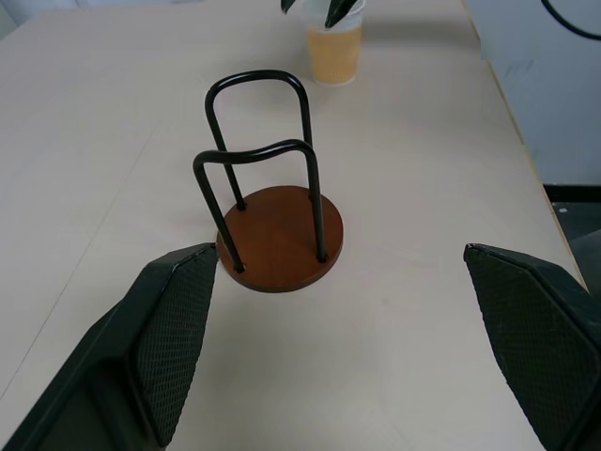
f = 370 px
1. How far is the holder from me, looking through this camera? (Use "unknown" if it's out of view.)
295 millimetres
2. For the point at (318, 237) and the point at (548, 393), whose distance to the camera is larger?
The point at (318, 237)
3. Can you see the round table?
No
4. Compute the norm of the vector from the point at (494, 272) to the point at (139, 134).
413 millimetres
